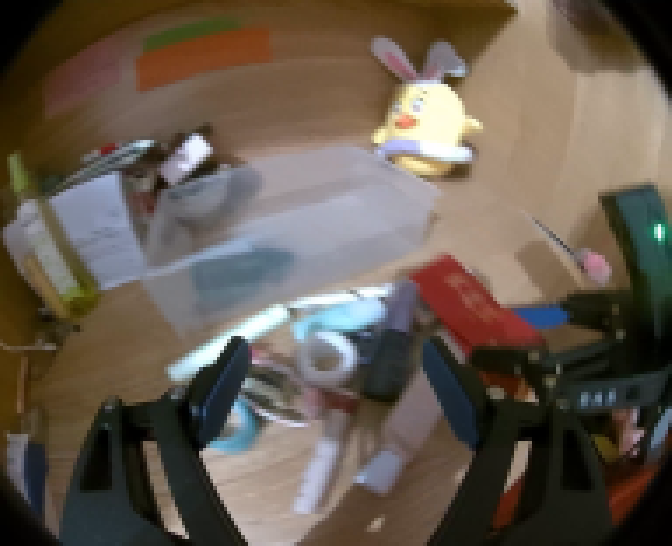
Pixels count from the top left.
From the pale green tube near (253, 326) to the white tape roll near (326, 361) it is 6.2 cm.
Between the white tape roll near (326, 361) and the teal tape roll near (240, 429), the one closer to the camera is the teal tape roll.
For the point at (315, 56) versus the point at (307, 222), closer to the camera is the point at (307, 222).
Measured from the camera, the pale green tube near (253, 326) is 19.0 cm away.
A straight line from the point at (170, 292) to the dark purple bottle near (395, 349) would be 15.9 cm long.
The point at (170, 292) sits 15.6 cm from the camera.
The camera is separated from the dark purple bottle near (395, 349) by 15.5 cm.
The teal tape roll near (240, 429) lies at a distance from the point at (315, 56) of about 48.7 cm.
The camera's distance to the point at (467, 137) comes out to 39.6 cm.
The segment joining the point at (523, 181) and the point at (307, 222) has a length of 38.3 cm.
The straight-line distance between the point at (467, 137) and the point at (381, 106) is 17.6 cm.
